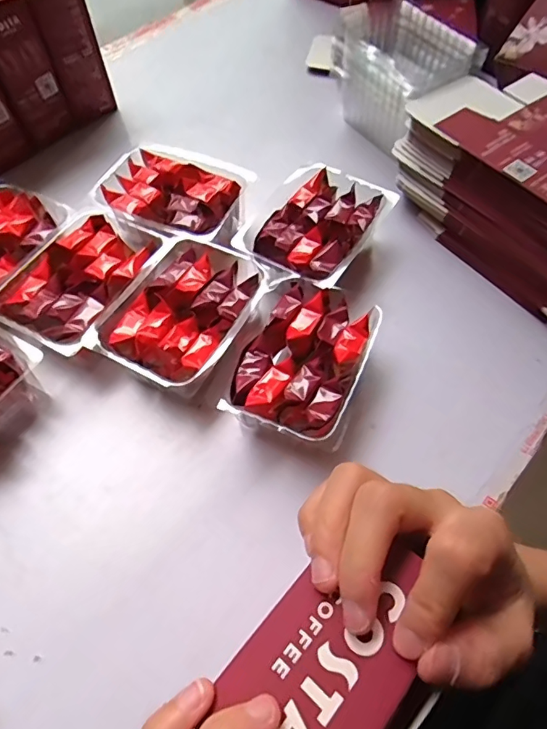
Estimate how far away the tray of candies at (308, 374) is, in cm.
33.8
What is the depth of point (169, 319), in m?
0.335
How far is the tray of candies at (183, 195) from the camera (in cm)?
41.6
